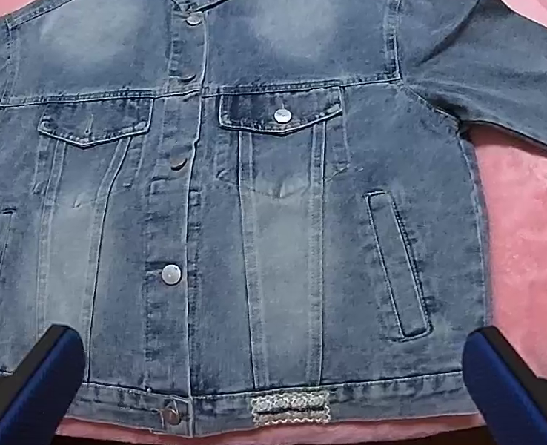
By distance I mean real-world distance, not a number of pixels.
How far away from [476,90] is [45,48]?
1.505 feet

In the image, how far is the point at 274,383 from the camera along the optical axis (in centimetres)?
30.6

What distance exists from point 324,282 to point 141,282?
0.137 m

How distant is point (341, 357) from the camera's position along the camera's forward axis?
0.309m

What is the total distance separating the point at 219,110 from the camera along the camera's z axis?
391 millimetres

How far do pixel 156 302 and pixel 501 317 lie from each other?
0.262 meters

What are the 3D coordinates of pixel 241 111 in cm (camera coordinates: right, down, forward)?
(-2.8, -9.7, 39.0)

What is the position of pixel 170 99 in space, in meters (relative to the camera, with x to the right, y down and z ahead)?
(-0.095, -0.112, 0.400)

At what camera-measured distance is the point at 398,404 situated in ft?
0.992

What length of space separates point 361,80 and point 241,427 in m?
0.311

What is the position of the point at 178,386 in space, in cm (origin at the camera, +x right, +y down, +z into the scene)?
(-6.8, 11.7, 30.6)

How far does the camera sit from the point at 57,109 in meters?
0.403

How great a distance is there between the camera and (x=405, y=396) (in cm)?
30.2

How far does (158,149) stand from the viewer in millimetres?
377

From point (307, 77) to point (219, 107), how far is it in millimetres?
87

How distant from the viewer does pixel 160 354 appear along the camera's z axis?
1.026 feet

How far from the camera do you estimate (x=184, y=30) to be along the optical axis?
438 millimetres

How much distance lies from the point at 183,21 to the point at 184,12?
1.6 cm
